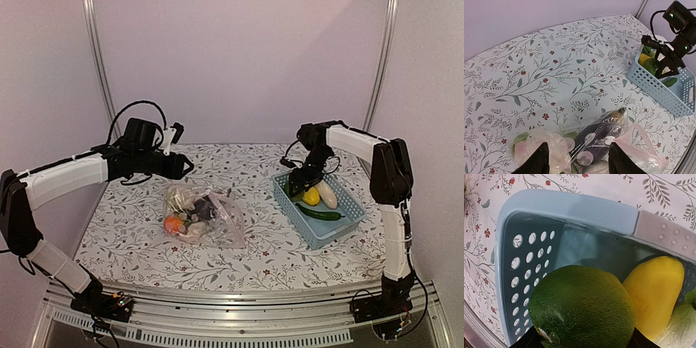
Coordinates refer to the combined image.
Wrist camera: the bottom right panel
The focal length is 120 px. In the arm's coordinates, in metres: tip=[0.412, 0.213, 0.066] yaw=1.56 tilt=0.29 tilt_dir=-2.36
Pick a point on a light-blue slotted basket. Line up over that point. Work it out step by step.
Light-blue slotted basket: at (572, 208)
Going straight down, the gripper lands at: (591, 293)
Error right in the picture ≈ 0.004 m
Error up in the picture ≈ 0.081 m
Picture right, in the arm's axes = (cos(yaw), sin(yaw)) = (cos(1.56), sin(1.56)) = (0.011, 1.000)
Picture up, in the arm's axes = (-sin(yaw), cos(yaw)) = (-1.000, 0.011)
Move = error right × picture right + error up × picture up = 0.004 × (0.011, 1.000) + 0.081 × (-1.000, 0.011) = (-0.081, 0.005) m
Goal = tip + move = (0.412, 0.213) + (-0.081, 0.005) = (0.331, 0.218) m
Length of the move = √((-0.081)² + 0.005²) = 0.081 m
Lined up before moving (within 0.02 m)? 0.081 ≥ 0.02, so no
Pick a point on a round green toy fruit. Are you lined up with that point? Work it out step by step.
Round green toy fruit: at (580, 306)
Going straight down, the gripper lands at: (591, 293)
Error right in the picture ≈ 0.005 m (measured in the arm's xy plane; from this camera angle, the point appears left of the landing spot)
Error up in the picture ≈ 0.037 m (measured in the arm's xy plane; from this camera angle, the point appears below the landing spot)
Picture right, in the arm's axes = (cos(yaw), sin(yaw)) = (cos(1.56), sin(1.56)) = (0.011, 1.000)
Picture up, in the arm's axes = (-sin(yaw), cos(yaw)) = (-1.000, 0.011)
Move = error right × picture right + error up × picture up = 0.005 × (0.011, 1.000) + 0.037 × (-1.000, 0.011) = (-0.037, 0.005) m
Goal = tip + move = (0.412, 0.213) + (-0.037, 0.005) = (0.375, 0.218) m
Length of the move = √((-0.037)² + 0.005²) = 0.037 m
Lined up (within 0.02 m)? 0.037 ≥ 0.02, so no
